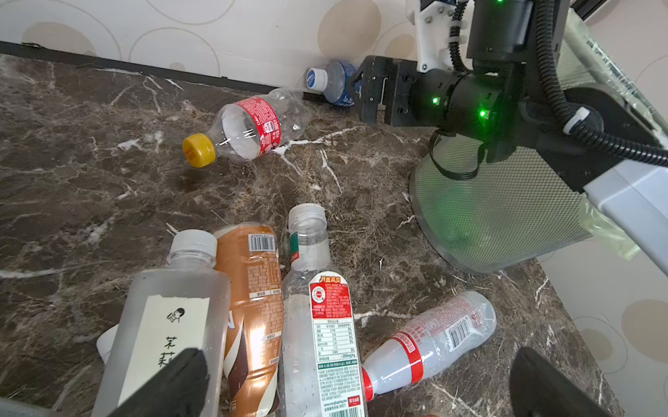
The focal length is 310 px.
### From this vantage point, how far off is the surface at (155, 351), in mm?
Its depth is about 175 mm.

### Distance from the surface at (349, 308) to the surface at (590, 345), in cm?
The distance is about 63.2 cm.

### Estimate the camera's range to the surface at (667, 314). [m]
I'd say 0.509 m.

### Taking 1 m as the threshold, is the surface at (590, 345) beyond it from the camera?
no

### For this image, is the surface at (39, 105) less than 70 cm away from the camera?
yes

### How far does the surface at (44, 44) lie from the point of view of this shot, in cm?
34.3 cm, roughly.

